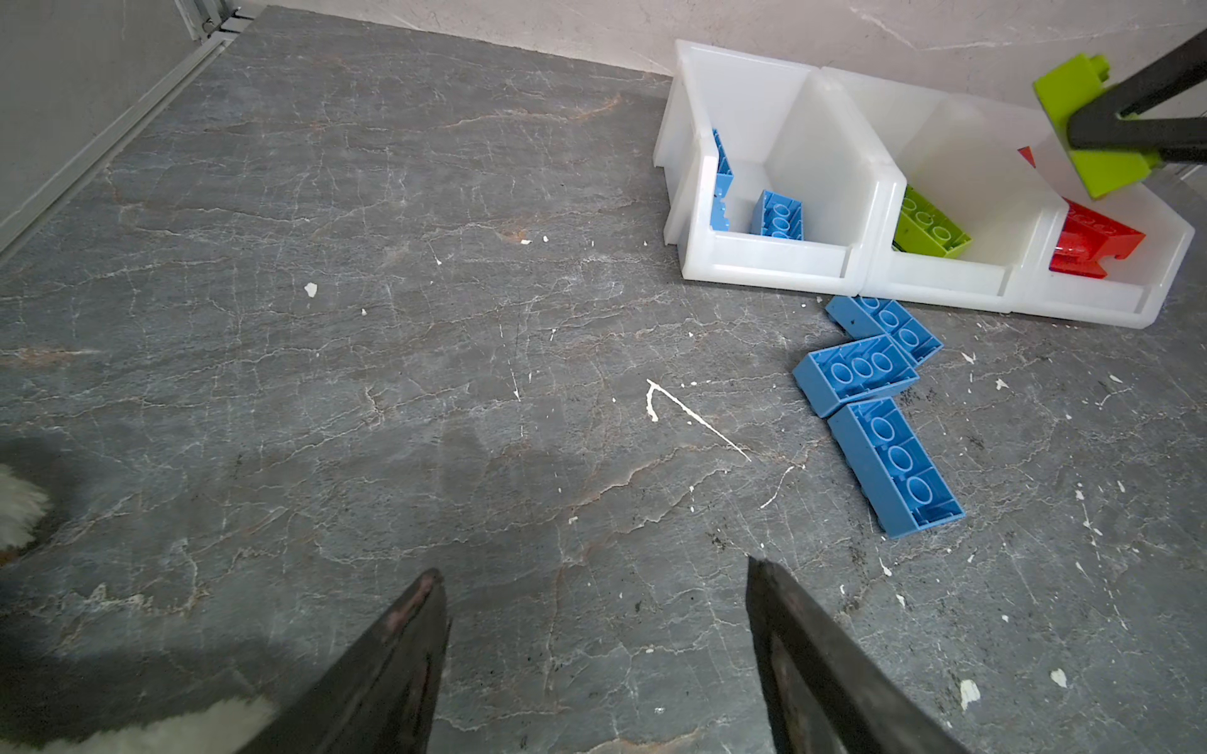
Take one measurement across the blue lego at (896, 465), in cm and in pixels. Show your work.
True span ≈ 3.9 cm
Endpoints: (862, 488), (923, 449)
Span in pixels = √((923 - 862)² + (488 - 449)²) = 72 px
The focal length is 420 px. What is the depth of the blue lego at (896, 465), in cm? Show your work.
Depth = focal length × true span / span in pixels = 420 × 3.9 / 72 = 22.8 cm
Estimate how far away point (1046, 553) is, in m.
0.229
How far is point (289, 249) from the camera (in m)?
0.257
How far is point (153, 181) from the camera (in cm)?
26.7
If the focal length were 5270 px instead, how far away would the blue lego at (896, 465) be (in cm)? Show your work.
Depth = focal length × true span / span in pixels = 5270 × 3.9 / 72 = 285.5 cm
